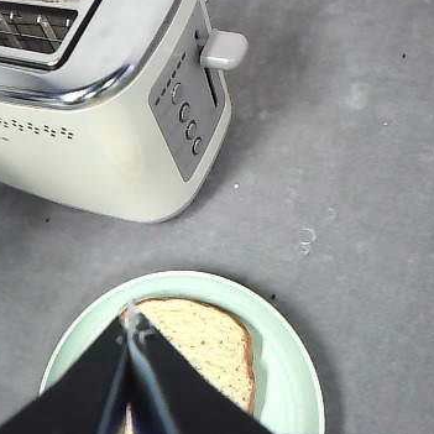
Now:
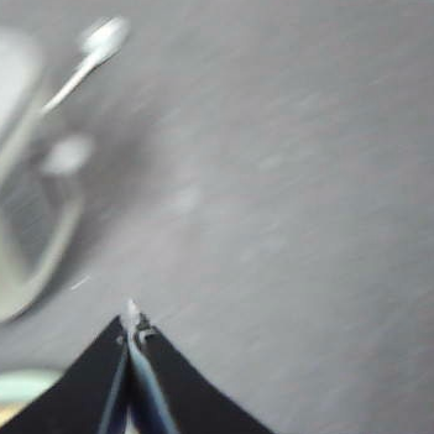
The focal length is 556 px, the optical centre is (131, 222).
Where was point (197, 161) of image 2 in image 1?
[371, 50]
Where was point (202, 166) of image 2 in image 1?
[377, 55]
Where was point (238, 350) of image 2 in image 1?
[414, 260]
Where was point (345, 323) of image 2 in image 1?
out of view
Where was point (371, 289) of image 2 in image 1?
out of view
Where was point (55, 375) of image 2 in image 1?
[210, 276]
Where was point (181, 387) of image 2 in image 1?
on the gripper
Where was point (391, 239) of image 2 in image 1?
out of view
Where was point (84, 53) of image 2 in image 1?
out of view
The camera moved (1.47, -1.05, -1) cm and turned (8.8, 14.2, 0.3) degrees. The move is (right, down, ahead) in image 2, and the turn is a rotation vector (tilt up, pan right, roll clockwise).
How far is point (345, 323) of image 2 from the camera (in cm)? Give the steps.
Match in image 1: out of view, so can't triangulate
Depth by eye: about 43.5 cm
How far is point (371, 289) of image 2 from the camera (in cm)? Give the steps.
Match in image 1: out of view, so can't triangulate
Depth by eye: about 44.8 cm
